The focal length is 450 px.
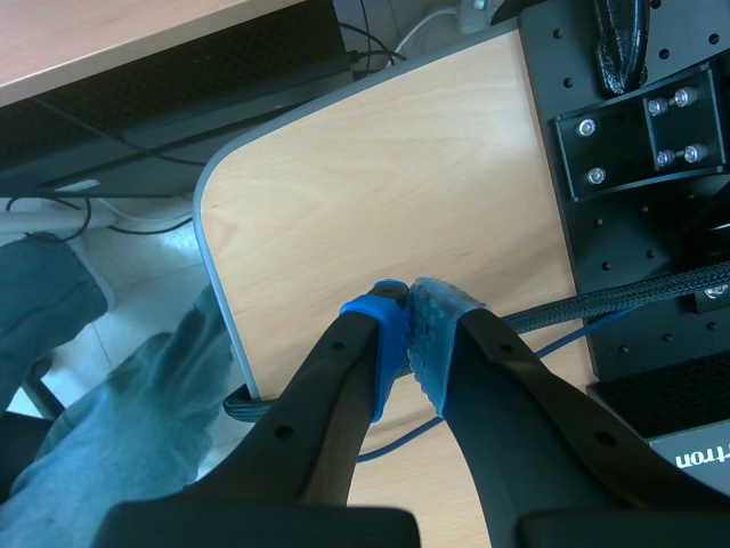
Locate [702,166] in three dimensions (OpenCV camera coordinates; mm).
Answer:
(181, -63, 240)

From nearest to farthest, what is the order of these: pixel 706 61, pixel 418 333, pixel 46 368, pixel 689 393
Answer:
pixel 418 333 → pixel 706 61 → pixel 689 393 → pixel 46 368

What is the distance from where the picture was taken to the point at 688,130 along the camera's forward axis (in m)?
0.24

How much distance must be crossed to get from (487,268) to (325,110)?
0.496 feet

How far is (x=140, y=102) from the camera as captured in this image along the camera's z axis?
45.8cm

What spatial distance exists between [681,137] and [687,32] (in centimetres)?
7.6

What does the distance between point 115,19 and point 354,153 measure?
0.609 ft

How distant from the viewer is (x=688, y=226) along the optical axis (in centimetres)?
28.6

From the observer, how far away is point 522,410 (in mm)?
77

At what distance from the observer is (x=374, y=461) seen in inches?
13.21

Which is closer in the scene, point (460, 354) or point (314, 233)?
point (460, 354)

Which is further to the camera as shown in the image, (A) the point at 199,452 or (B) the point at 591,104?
(A) the point at 199,452

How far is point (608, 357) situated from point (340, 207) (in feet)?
0.69

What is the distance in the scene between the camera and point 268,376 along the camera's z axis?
326 mm

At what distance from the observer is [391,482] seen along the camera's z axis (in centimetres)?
33.9

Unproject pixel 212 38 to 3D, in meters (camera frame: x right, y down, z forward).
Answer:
(-0.154, -0.241, 0.439)

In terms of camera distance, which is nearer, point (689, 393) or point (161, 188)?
point (689, 393)

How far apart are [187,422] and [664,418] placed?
0.55 metres

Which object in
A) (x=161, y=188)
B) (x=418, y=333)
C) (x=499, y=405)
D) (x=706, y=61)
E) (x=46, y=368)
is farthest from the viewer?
(x=46, y=368)

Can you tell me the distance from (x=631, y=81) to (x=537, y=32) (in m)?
0.06

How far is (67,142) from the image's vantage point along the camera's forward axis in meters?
0.47

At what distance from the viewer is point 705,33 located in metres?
0.27

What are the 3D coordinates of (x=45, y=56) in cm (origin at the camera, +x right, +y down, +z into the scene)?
(-22.3, -15.6, 30.5)
